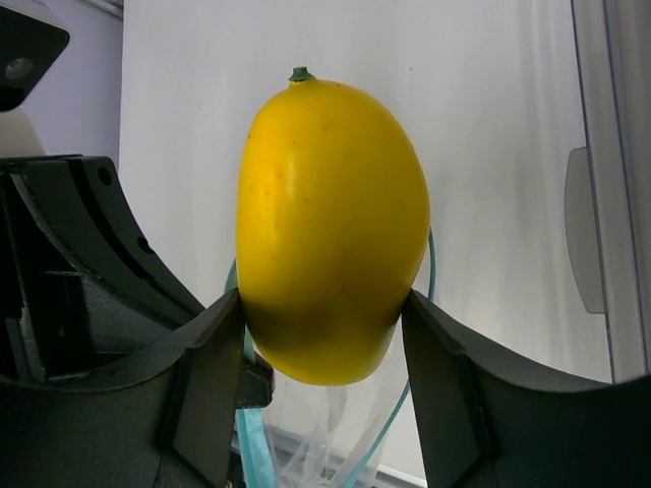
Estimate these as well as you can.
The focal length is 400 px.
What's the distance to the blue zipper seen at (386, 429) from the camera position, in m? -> 0.372 m
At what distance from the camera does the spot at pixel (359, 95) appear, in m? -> 0.110 m
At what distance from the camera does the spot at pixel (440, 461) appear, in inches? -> 3.7 in
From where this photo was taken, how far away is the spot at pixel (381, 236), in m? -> 0.112 m
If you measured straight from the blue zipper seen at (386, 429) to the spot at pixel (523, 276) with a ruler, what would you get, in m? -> 0.189 m
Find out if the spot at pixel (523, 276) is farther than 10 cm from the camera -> Yes
